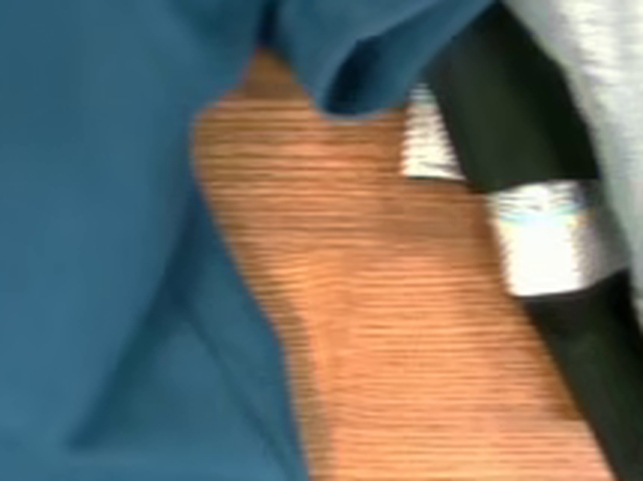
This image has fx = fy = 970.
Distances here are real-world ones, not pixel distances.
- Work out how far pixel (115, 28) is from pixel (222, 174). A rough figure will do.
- Measured in 3D, the distance from pixel (115, 28) to pixel (222, 174) is 7 cm.
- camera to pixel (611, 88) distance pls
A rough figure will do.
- In camera coordinates, pixel (611, 88) has a depth of 23 cm.
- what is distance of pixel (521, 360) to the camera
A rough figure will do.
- Pixel (521, 360) appears at a camera distance of 31 cm.
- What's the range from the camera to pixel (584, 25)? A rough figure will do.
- Pixel (584, 25) sits 22 cm from the camera.
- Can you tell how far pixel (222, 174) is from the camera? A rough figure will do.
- In camera coordinates, pixel (222, 174) has a depth of 29 cm.
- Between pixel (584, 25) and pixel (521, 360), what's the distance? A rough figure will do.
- The Euclidean distance from pixel (584, 25) to pixel (521, 360) measures 12 cm.
